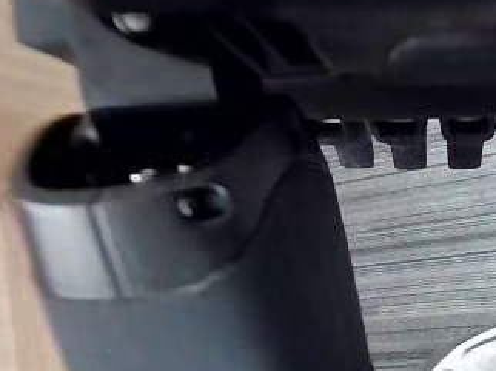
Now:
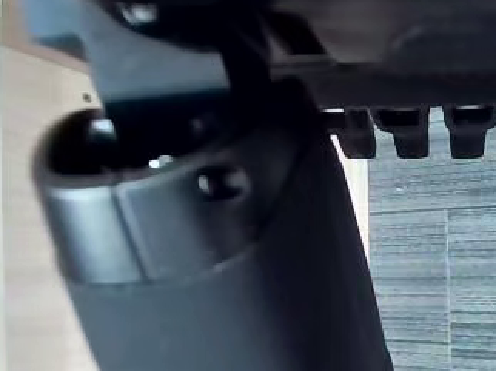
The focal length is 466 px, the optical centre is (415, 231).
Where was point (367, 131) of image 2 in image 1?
on the gripper
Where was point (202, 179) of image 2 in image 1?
on the gripper
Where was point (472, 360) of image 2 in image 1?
out of view
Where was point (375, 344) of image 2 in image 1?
on the gripper
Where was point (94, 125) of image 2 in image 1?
on the gripper
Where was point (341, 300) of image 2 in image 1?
on the gripper
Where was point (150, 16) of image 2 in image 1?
on the gripper
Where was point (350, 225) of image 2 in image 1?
on the gripper
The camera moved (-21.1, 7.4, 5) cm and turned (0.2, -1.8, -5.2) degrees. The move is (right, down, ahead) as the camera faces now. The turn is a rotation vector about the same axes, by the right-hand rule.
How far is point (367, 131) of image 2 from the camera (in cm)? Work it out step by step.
In image 1: it moves with the camera, so can't triangulate
Depth ≈ 11.1 cm
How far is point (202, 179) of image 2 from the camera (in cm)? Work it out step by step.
In image 1: it moves with the camera, so can't triangulate
Depth ≈ 4.6 cm
